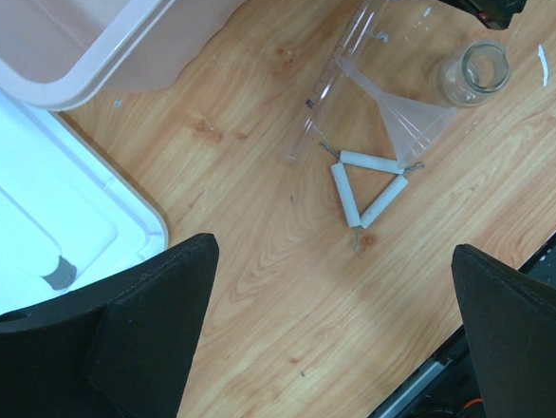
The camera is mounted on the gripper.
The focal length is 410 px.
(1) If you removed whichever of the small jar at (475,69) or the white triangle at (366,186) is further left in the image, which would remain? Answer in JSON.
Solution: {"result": "the small jar"}
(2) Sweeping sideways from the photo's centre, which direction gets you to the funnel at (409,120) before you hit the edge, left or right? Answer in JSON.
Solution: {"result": "right"}
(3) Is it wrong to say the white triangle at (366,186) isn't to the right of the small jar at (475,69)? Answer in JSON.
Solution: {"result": "no"}
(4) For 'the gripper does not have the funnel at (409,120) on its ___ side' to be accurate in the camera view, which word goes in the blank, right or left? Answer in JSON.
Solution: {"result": "left"}
